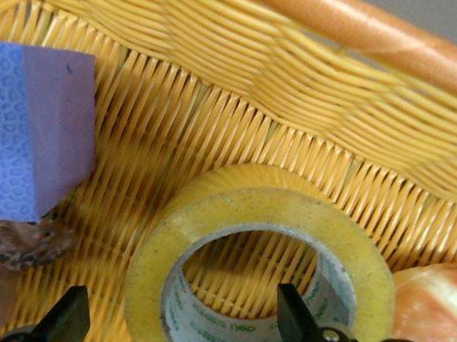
tool-frame move to the purple cube at pixel (5, 122) - left 2.3 inches; up 3.3 inches; back 1.8 inches
required gripper move to reach the tape at pixel (257, 195) - right 1.2 inches; up 2.2 inches; back 1.5 inches
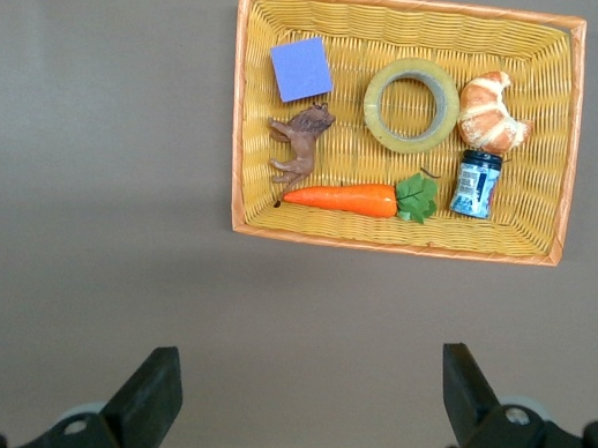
tool-frame move to the yellow-orange basket at pixel (240, 106) - left 4.0 inches; up 4.4 inches; forward 13.9 inches
